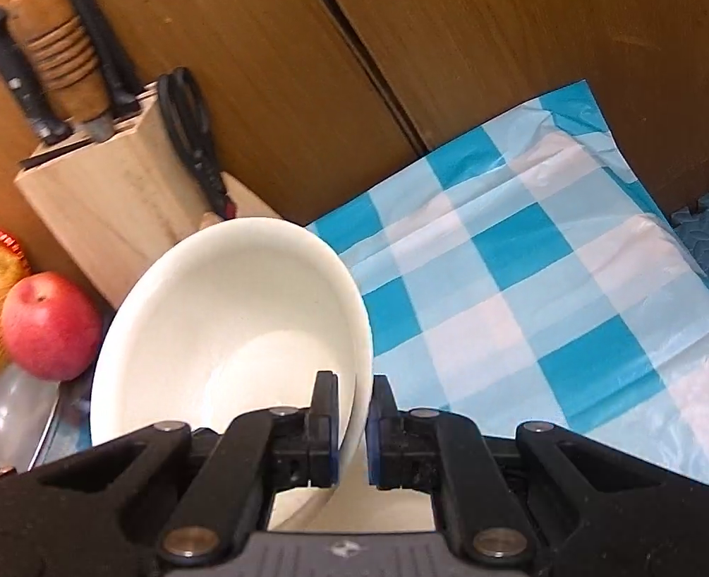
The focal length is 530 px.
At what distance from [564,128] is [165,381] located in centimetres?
36.0

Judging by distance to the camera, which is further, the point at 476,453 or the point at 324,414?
the point at 324,414

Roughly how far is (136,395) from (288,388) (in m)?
0.056

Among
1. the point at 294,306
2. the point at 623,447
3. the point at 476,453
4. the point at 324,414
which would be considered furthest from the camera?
the point at 623,447

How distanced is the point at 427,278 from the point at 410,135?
141mm

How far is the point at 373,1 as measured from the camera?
1.113 ft

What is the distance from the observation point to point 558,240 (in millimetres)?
330

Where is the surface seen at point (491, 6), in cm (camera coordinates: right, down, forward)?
(10.7, -21.6, 35.3)

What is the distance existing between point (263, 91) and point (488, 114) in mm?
190

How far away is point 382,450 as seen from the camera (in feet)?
0.319

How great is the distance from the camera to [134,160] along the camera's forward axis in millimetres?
295

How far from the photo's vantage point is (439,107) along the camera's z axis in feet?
1.349

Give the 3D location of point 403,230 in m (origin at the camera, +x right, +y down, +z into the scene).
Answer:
(0.038, -0.045, 0.411)

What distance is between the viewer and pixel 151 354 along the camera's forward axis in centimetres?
18.2

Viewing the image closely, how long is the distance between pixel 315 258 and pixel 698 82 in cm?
49.8

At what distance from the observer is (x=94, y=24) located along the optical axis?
0.259 metres

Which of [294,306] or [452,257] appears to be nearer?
[294,306]

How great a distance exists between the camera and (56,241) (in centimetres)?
42.9

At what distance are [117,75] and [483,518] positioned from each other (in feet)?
1.037

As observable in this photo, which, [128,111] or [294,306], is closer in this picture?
[294,306]

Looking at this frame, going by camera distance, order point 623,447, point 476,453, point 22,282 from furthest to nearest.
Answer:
1. point 22,282
2. point 623,447
3. point 476,453

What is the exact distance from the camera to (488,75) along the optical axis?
1.299 feet

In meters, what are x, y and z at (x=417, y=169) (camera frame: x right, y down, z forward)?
(0.054, -0.101, 0.438)
